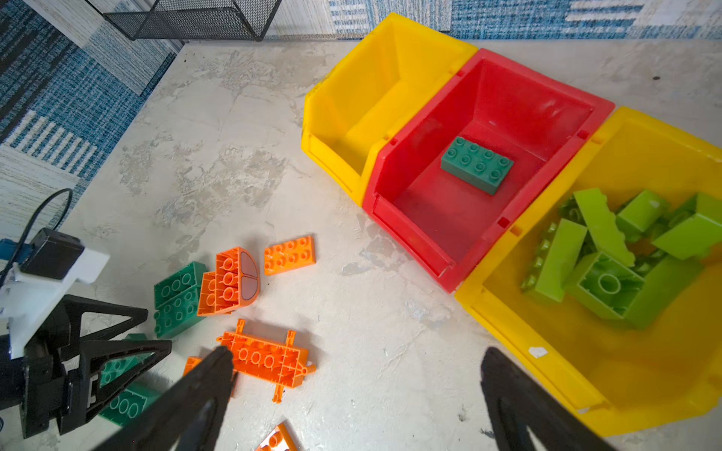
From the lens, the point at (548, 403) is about 2.7 in away.
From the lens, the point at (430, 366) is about 9.2 in away.
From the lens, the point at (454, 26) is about 14.7 in away.
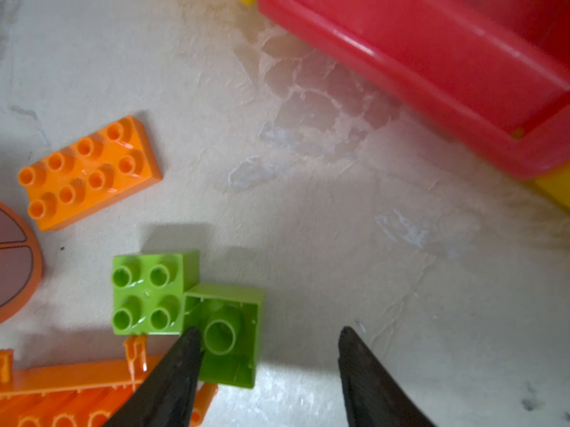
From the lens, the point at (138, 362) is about 3.9 in away.
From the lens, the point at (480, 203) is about 4.6 in away.
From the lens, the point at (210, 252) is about 4.7 in away.
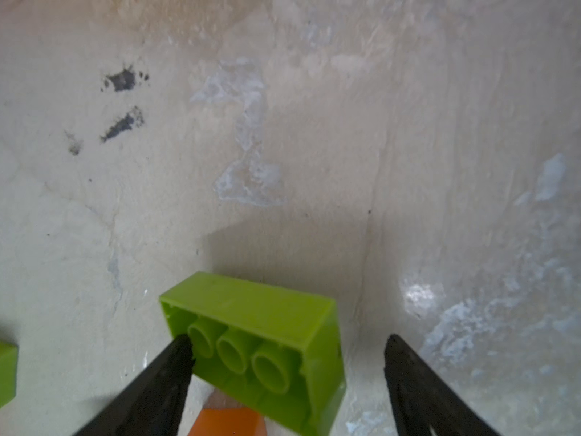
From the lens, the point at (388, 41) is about 3.6 in away.
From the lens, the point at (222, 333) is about 3.5 in away.
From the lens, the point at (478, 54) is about 3.4 in away.
